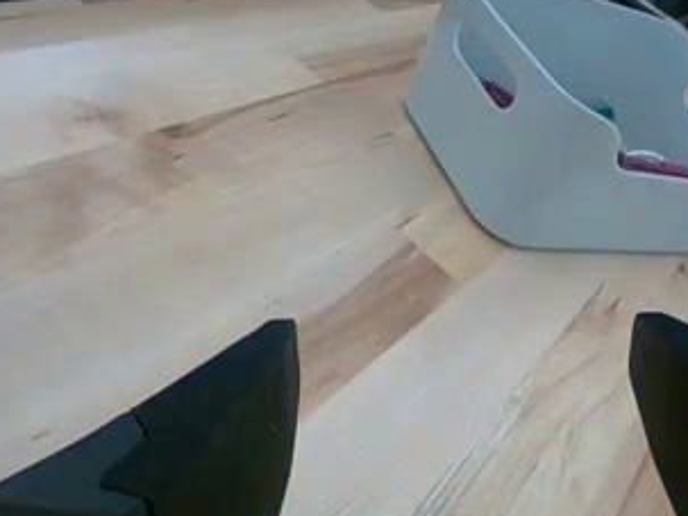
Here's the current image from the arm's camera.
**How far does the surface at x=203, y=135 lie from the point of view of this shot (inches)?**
12 in

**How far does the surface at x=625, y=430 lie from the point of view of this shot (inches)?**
11 in

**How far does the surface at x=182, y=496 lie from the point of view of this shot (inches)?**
3 in

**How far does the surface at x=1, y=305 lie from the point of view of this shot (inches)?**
9 in

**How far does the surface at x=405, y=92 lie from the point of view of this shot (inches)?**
16 in

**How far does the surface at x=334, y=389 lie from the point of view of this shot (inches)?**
10 in

